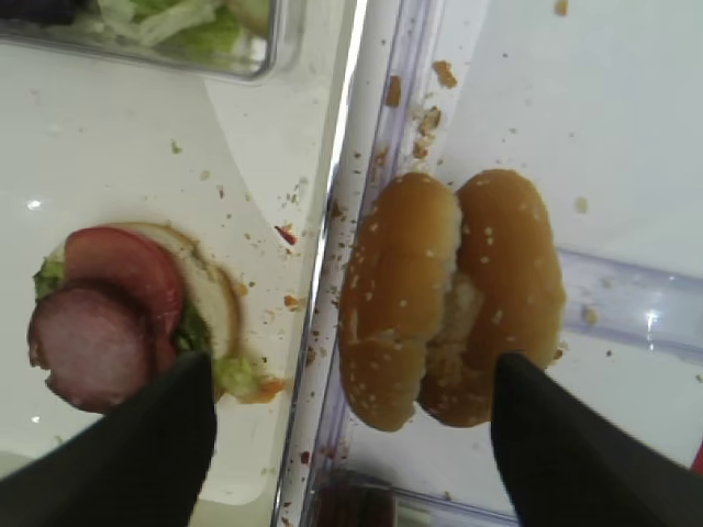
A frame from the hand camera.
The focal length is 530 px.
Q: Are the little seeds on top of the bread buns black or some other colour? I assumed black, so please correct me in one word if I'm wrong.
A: White
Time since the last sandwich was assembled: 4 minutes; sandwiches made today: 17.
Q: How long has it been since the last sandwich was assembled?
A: It has been 4 minutes since the last sandwich was assembled.
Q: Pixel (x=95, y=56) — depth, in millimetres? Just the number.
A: 221
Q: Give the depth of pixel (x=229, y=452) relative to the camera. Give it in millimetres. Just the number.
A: 265
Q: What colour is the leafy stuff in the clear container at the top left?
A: Light green
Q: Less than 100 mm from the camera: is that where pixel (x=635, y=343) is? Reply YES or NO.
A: NO
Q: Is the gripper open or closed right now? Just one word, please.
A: Open
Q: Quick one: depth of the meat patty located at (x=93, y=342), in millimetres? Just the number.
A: 215
